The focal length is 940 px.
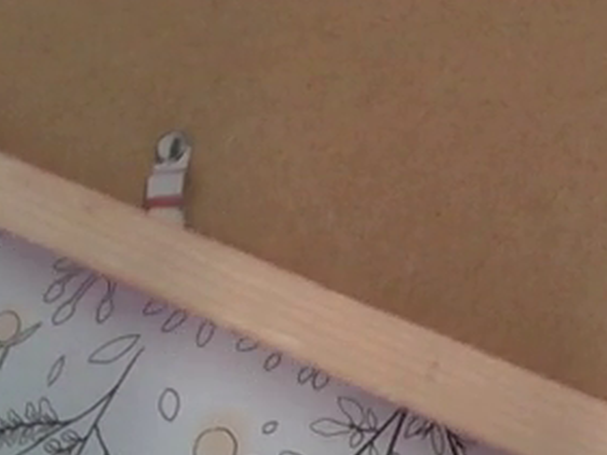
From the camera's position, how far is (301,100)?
0.637ft

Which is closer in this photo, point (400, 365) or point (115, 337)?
point (400, 365)

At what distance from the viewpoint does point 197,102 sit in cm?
20.0

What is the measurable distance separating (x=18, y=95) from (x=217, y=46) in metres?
0.045

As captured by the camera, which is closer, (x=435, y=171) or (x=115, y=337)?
(x=435, y=171)

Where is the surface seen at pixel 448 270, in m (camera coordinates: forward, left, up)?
(0.176, -0.028, -0.008)

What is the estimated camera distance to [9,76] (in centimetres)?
21.4

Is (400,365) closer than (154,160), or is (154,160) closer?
(400,365)

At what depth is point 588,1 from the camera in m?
0.183

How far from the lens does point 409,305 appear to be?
0.580ft

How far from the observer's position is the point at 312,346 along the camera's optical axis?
174 millimetres

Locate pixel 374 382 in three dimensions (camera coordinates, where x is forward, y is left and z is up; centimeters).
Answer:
(16.9, -1.3, -2.8)

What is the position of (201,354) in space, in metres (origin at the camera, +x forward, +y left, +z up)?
(0.198, 0.020, -0.026)

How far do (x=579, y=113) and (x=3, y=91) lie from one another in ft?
0.406

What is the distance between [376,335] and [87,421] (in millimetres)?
67

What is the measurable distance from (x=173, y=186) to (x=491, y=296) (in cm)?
6.8

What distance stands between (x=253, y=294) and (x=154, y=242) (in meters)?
0.023

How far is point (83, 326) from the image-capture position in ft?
0.678

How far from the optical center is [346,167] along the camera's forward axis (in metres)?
0.187

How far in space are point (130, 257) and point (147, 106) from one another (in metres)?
0.034

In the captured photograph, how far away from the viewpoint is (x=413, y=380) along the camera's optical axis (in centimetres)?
16.7
